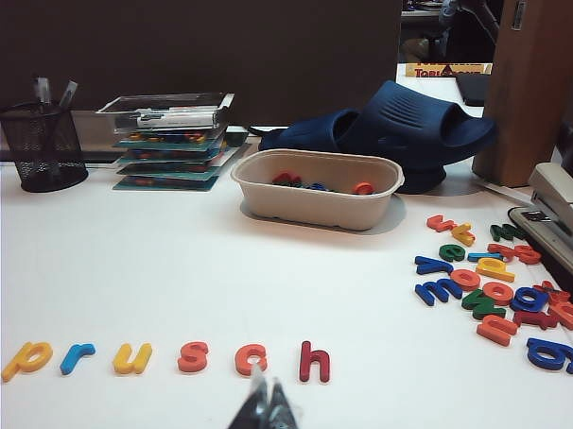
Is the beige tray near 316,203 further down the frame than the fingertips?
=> No.
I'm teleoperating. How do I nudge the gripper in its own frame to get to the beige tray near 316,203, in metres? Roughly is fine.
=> You'd move 0.01 metres right, 0.13 metres down and 0.33 metres forward.
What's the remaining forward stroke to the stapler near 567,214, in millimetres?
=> 282 millimetres ahead.
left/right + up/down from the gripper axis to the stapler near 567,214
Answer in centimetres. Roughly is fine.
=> In gripper coordinates, pointing the fingers straight at the stapler near 567,214 calls for a shift of 24 centimetres right and 11 centimetres down.
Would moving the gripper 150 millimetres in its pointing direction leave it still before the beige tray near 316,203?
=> yes
